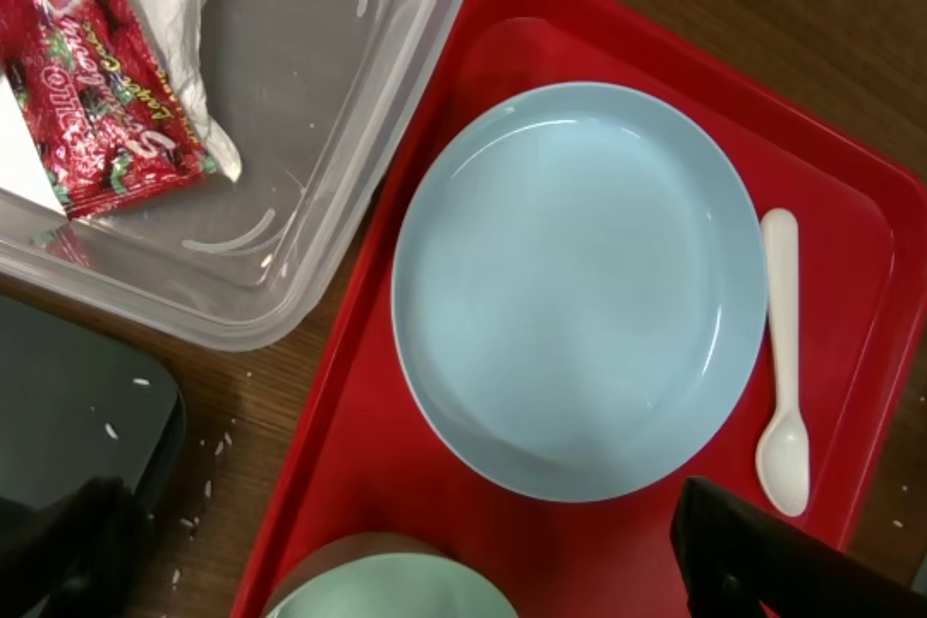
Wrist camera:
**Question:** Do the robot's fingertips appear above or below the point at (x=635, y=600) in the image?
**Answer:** above

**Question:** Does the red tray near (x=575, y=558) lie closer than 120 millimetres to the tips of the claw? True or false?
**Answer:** false

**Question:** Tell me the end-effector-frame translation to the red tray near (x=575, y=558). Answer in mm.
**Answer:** 85 right, 161 down, 124 forward

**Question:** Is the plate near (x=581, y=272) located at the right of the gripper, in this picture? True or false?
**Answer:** true

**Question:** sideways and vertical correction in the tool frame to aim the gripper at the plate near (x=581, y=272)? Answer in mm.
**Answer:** 83 right, 28 down

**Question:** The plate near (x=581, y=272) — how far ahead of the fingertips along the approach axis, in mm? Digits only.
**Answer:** 176

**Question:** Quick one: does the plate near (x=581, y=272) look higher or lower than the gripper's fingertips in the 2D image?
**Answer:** higher

